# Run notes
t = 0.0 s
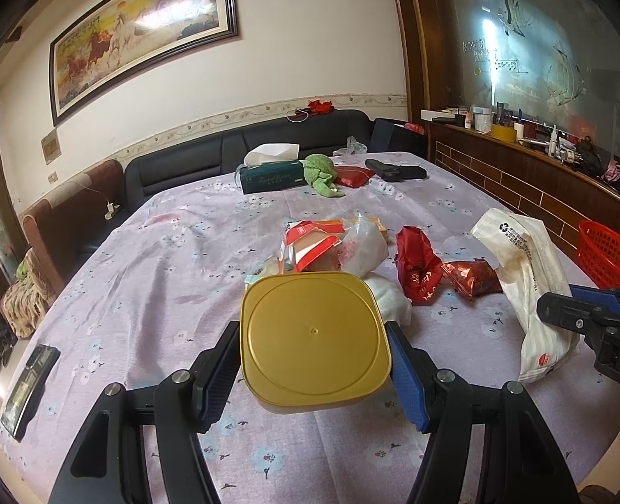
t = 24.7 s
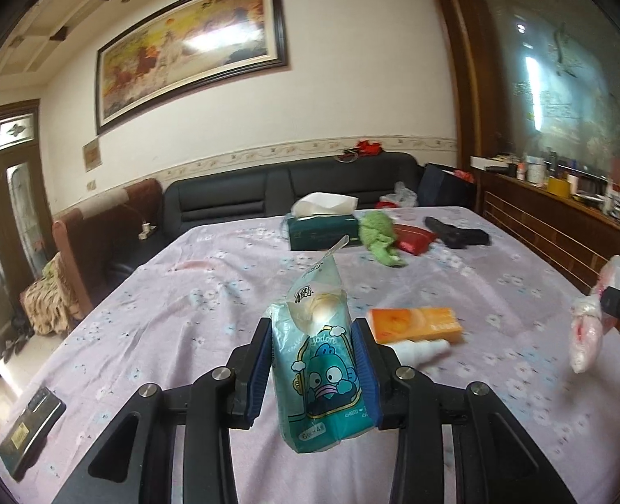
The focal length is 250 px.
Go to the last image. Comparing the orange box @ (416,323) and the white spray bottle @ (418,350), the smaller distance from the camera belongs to the white spray bottle.
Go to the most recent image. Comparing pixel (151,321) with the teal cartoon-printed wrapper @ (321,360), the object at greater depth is pixel (151,321).
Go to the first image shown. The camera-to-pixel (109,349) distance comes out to 21 cm.
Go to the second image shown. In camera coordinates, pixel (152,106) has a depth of 154 cm.
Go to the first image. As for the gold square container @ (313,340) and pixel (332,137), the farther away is pixel (332,137).
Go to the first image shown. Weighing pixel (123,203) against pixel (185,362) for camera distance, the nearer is pixel (185,362).
